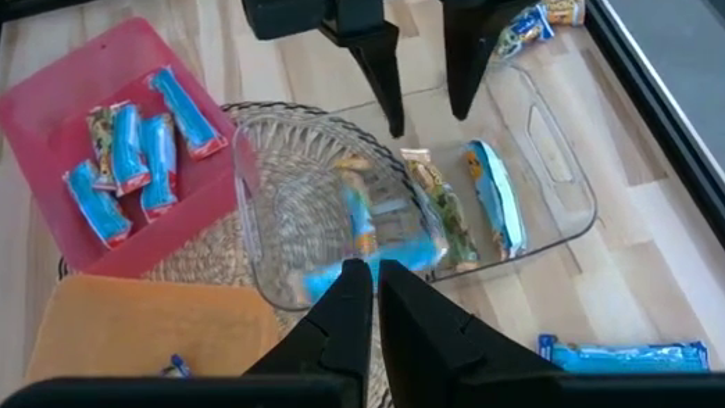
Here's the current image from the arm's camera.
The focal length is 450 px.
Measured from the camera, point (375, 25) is 22.1 centimetres away.
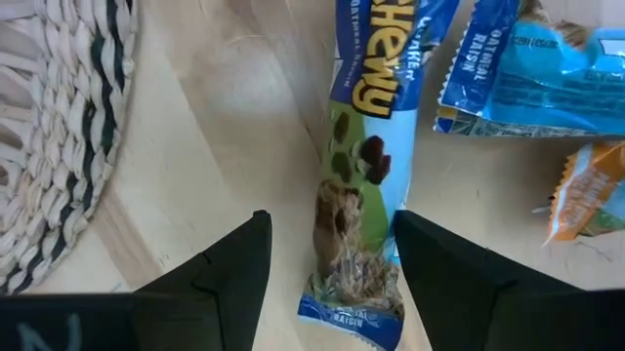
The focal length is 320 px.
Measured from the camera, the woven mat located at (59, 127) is 11.2 centimetres away.
